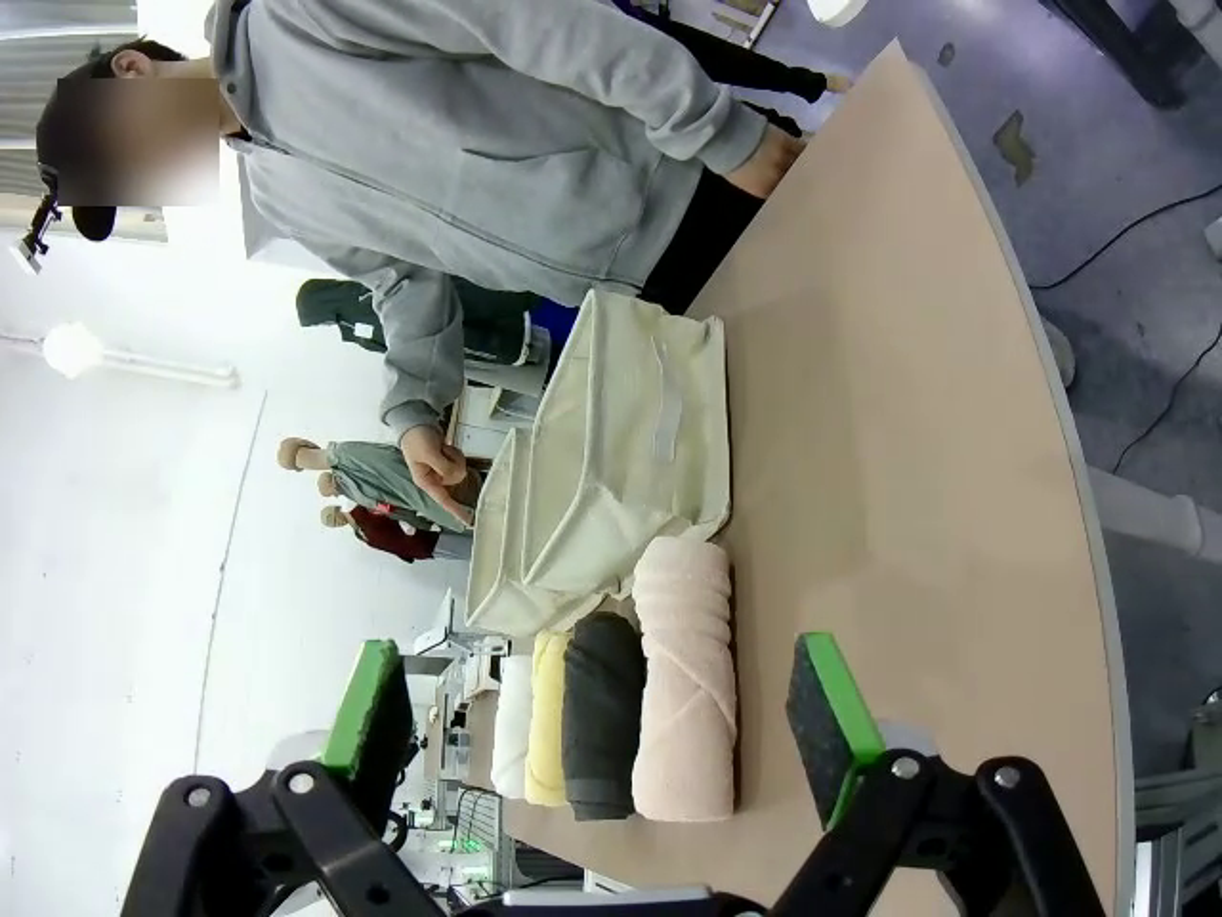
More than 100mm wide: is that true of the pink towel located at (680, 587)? no
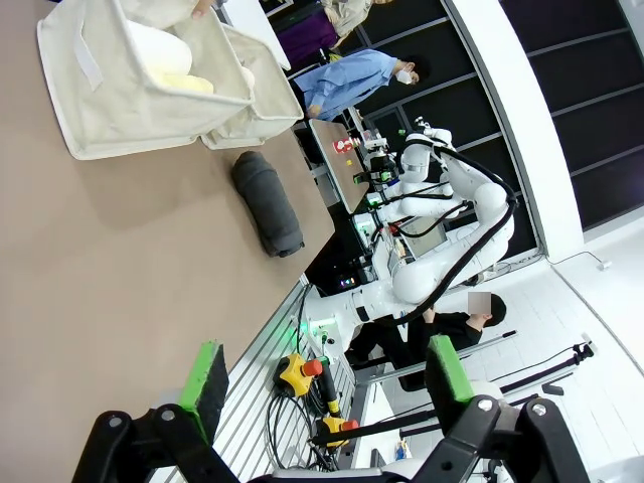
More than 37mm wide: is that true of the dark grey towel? yes
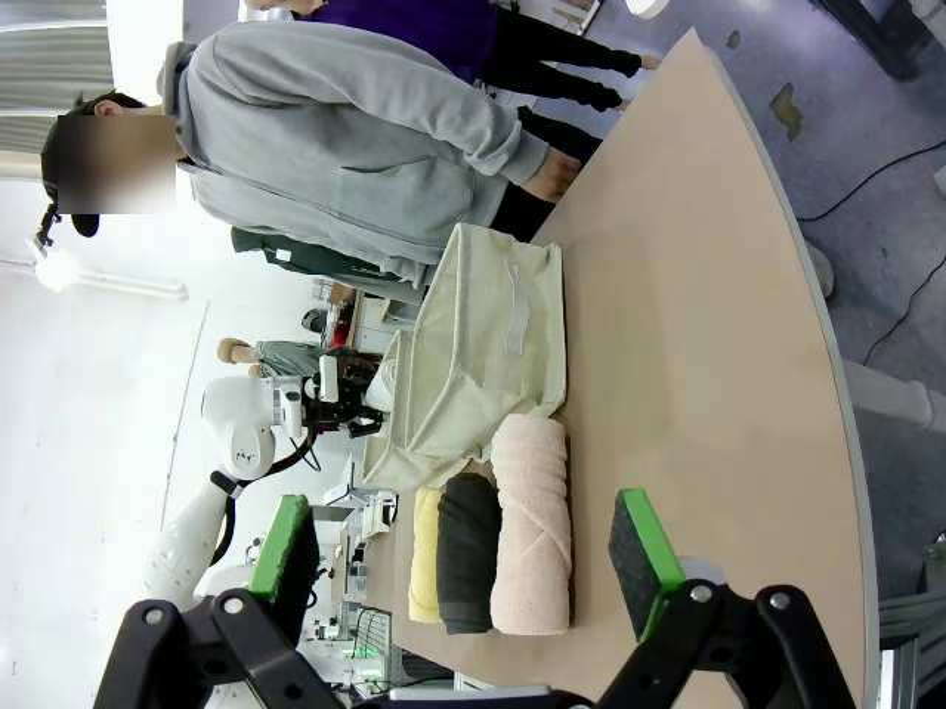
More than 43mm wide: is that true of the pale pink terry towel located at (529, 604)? yes
